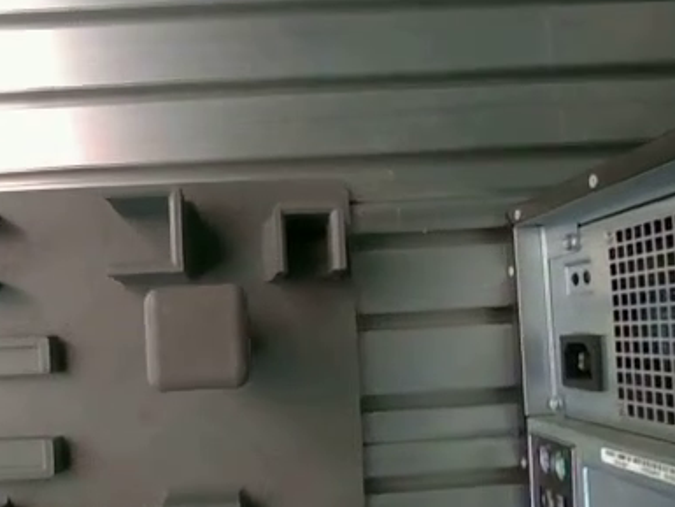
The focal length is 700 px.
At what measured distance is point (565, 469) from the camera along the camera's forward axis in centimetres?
30.1

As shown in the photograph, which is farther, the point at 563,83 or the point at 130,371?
the point at 563,83

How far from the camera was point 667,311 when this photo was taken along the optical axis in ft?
0.85

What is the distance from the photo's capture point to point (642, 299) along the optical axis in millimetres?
274

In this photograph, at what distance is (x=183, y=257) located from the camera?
292 millimetres

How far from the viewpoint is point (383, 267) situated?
34.7cm

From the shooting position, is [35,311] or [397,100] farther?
[397,100]

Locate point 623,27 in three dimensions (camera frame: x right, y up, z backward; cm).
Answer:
(14.2, 11.2, -38.0)

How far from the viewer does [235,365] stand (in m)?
0.19

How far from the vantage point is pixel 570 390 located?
323 millimetres

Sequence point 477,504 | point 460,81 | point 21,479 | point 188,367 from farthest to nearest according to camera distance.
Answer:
1. point 460,81
2. point 477,504
3. point 21,479
4. point 188,367

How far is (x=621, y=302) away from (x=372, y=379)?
116 mm

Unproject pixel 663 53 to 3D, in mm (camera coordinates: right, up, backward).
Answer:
(162, 99, -382)

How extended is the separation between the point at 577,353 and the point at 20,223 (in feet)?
0.86

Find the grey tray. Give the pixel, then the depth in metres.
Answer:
[284, 397], 0.326 metres

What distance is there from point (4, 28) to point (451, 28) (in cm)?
22.1

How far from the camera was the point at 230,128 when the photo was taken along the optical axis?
34.4 centimetres
